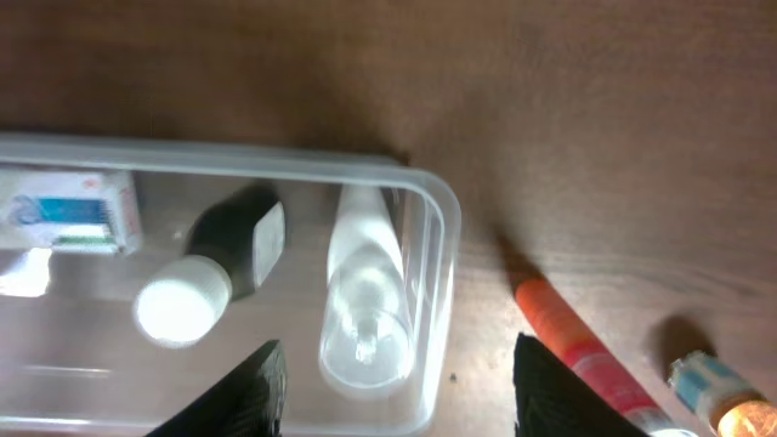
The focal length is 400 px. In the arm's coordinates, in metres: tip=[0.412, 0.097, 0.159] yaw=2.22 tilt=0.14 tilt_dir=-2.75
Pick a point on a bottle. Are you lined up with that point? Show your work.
Bottle: at (222, 267)
Where the gripper would land: (380, 266)
Gap right in the picture ≈ -0.068 m
Gap up in the picture ≈ -0.009 m
Picture right, in the arm's axes = (cos(yaw), sin(yaw)) = (cos(2.22), sin(2.22)) = (-0.605, 0.797)
Picture up, in the arm's axes = (-sin(yaw), cos(yaw)) = (-0.797, -0.605)
Move = gap right · picture right + gap up · picture up = -0.068 · (-0.605, 0.797) + (-0.009) · (-0.797, -0.605) = (0.048, -0.049) m
Goal = tip + move = (0.412, 0.097) + (0.048, -0.049) = (0.460, 0.048) m
Length of the move = √(0.048² + (-0.049)²) = 0.069 m
Lined up (within 0.02 m)? 0.069 ≥ 0.02, so no
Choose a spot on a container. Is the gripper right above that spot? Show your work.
Container: at (90, 381)
Where the gripper would land: (380, 266)
Gap right in the picture ≈ -0.222 m
Gap up in the picture ≈ -0.147 m
Picture right, in the arm's axes = (cos(yaw), sin(yaw)) = (cos(2.22), sin(2.22)) = (-0.605, 0.797)
Picture up, in the arm's axes = (-sin(yaw), cos(yaw)) = (-0.797, -0.605)
Move = gap right · picture right + gap up · picture up = -0.222 · (-0.605, 0.797) + (-0.147) · (-0.797, -0.605) = (0.251, -0.088) m
Goal = tip + move = (0.412, 0.097) + (0.251, -0.088) = (0.663, 0.009) m
Length of the move = √(0.251² + (-0.088)²) = 0.266 m
Lined up (within 0.02 m)? 0.266 ≥ 0.02, so no
